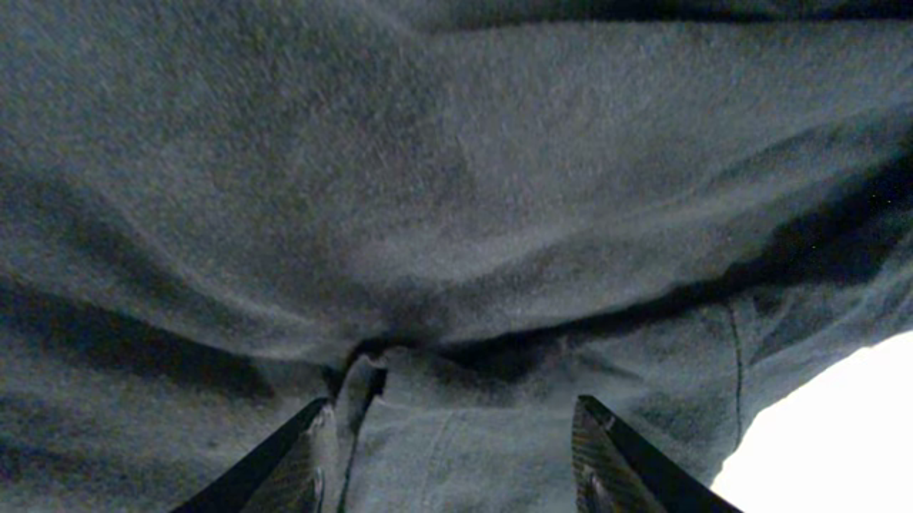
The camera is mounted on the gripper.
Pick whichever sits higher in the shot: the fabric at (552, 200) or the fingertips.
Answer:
The fabric at (552, 200).
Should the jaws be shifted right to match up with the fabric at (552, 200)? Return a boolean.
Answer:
True
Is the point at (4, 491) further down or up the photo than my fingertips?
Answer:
Down.
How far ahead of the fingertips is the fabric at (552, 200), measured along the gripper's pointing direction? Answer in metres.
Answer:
0.030 metres.
